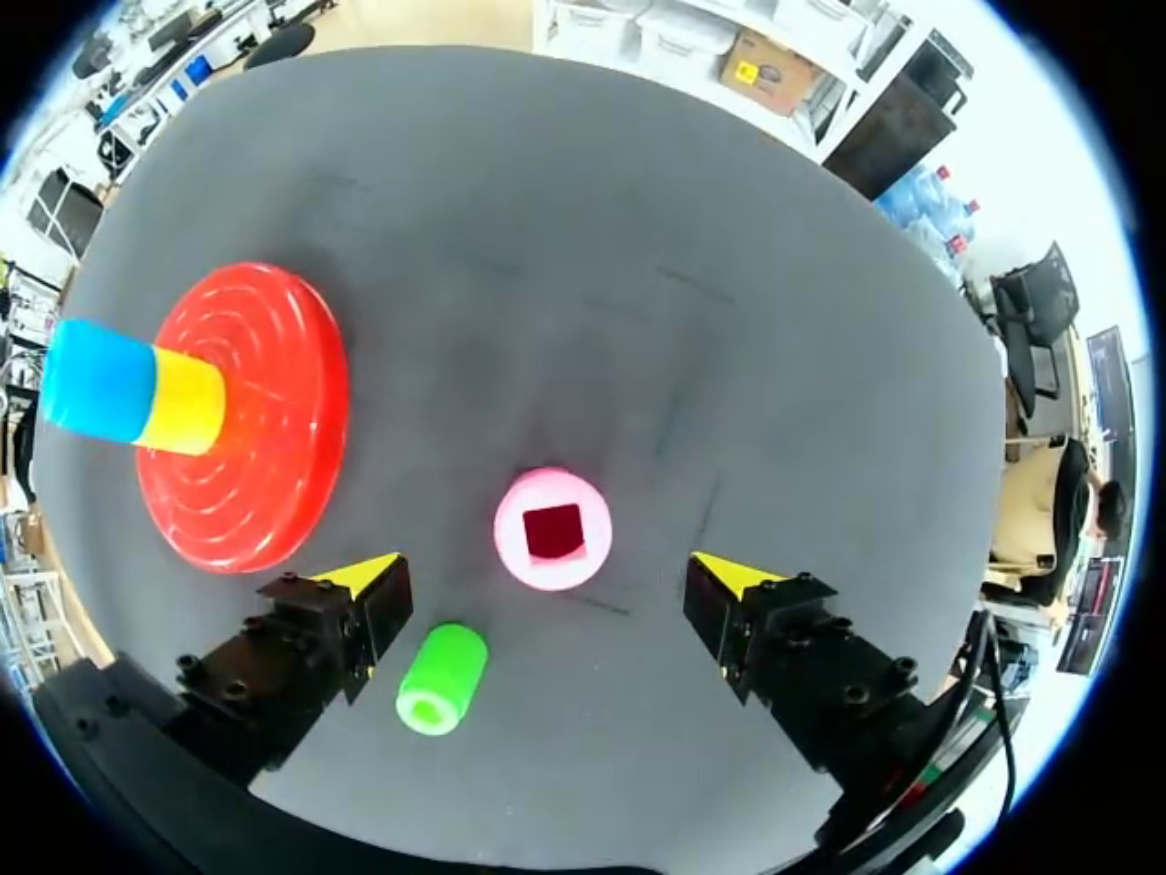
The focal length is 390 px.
**Question:** Does the upright pink cylinder near 551,522 have a width above 0.01 meters? (yes/no)
**Answer:** yes

**Question:** quick one: in the image, would the green cylinder near 441,677 go down or up to get to the upright pink cylinder near 551,522?
**Answer:** up

